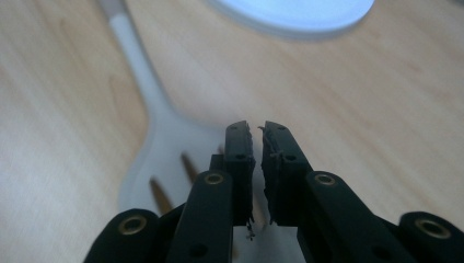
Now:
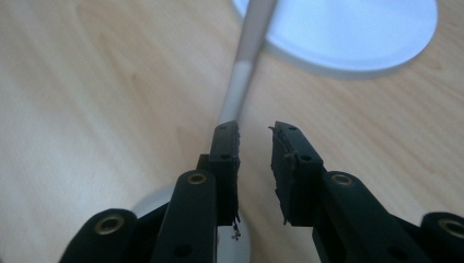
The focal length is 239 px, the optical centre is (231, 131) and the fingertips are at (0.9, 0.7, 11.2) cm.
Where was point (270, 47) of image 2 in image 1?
[216, 4]
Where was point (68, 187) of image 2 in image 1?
out of view
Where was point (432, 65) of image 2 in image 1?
[373, 31]
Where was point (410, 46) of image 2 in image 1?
[353, 11]
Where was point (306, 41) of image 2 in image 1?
out of view
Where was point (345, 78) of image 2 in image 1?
[290, 37]
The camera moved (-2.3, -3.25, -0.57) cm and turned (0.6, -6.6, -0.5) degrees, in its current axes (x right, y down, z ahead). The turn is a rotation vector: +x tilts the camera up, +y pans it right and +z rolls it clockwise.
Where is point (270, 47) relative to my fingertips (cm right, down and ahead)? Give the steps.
Match in image 1: (216, 4)
Lens distortion: small
With the camera's turn undone = (216, 4) rotated by (-0.6, 6.6, 0.5) degrees = (245, 7)
Disparity in y = 7 - 47 = -40 px
Pixels from centre = 7 - 131 = -124 px
Depth = (focal length × move down - pixels from centre × move ahead) / disparity = (239 × (-3.25) - (-124) × (-0.57)) / (-40) = (-776.75 - 70.68) / (-40) = -847.43 / (-40) = 21.2 cm
Right of the camera = (x - centre x) × depth / focal length = (270 - 231) × 21.2 / 239 = 3.5 cm
Down from the camera = (y - centre y) × depth / focal length = (47 - 131) × 21.2 / 239 = -7.5 cm
Offset = (right, down, depth) - fingertips = (3.5, -7.5, 21.2) - (0.9, 0.7, 11.2) = (2.6, -8.2, 10.0) cm
Is that point where the fingertips would close? no
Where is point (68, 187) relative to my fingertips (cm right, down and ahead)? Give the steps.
Match in image 1: out of view, so can't triangulate
Estimated depth ≈ 15.4 cm
Right of the camera = (x - centre x) × depth / focal length = (68 - 231) × 15.4 / 239 = -10.5 cm
Down from the camera = (y - centre y) × depth / focal length = (187 - 131) × 15.4 / 239 = 3.6 cm
Offset = (right, down, depth) - fingertips = (-10.5, 3.6, 15.4) - (0.9, 0.7, 11.2) = (-11.4, 2.9, 4.2) cm
Is that point where the fingertips would close? no
